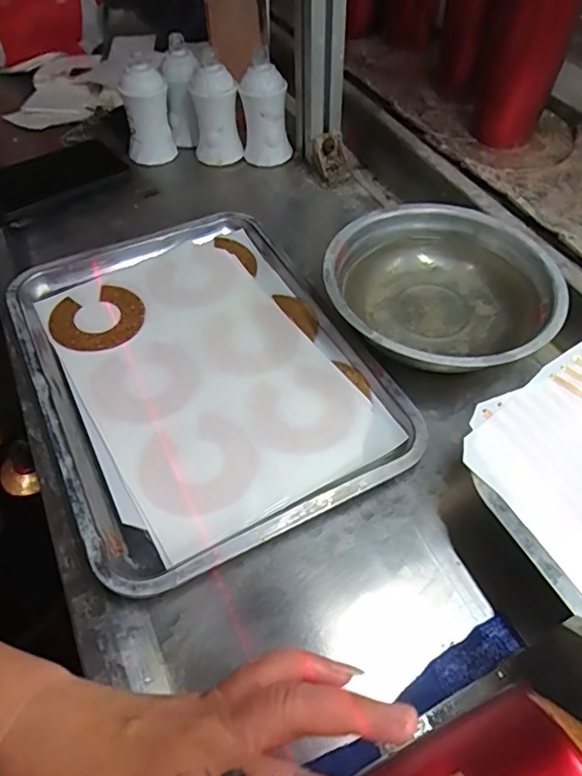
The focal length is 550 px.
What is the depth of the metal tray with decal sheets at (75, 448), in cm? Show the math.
Edges: (92, 570), (417, 408)
Real size ≈ 30.7 cm
Apparent size = √((417 - 92)² + (570 - 408)²) = 363 px
Depth = focal length · real size / apparent size = 550 · 30.7 / 363 = 46.5 cm
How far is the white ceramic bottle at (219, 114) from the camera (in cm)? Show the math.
Edges: (209, 48), (221, 167)
Real size ≈ 14.5 cm
Apparent size = √((221 - 209)² + (167 - 48)²) = 120 px
Depth = focal length · real size / apparent size = 550 · 14.5 / 120 = 66.5 cm
